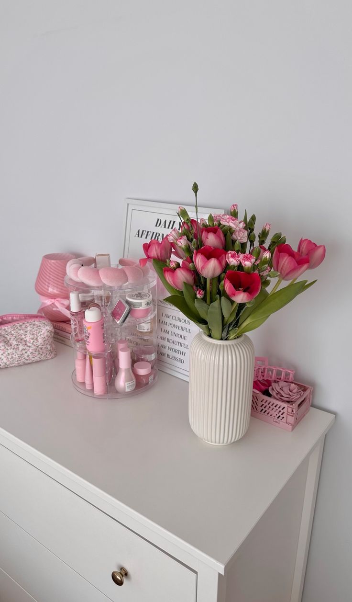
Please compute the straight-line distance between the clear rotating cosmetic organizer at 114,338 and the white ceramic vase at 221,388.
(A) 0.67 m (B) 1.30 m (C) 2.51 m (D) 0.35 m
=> D
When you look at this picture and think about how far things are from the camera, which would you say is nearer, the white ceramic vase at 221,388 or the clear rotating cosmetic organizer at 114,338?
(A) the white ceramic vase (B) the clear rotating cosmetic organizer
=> A
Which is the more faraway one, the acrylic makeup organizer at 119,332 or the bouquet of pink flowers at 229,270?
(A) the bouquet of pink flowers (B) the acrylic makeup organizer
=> B
